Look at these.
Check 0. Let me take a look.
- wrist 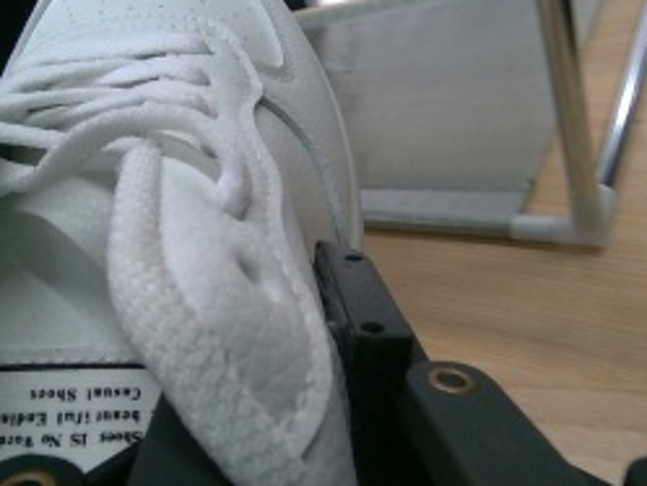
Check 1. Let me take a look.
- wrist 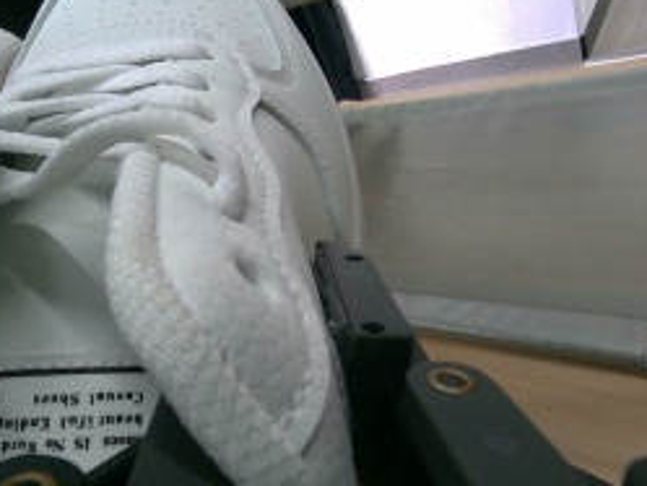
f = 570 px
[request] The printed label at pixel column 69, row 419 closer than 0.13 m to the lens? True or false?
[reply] true
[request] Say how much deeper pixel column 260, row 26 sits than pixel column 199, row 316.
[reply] 0.085 m
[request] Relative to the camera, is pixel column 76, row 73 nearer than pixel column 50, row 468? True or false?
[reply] false
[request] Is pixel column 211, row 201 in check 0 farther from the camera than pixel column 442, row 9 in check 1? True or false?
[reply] false
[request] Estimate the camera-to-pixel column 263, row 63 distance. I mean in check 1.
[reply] 0.136 m
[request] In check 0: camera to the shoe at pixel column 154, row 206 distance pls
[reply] 0.074 m
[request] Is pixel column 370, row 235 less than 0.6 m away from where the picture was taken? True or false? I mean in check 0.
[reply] true
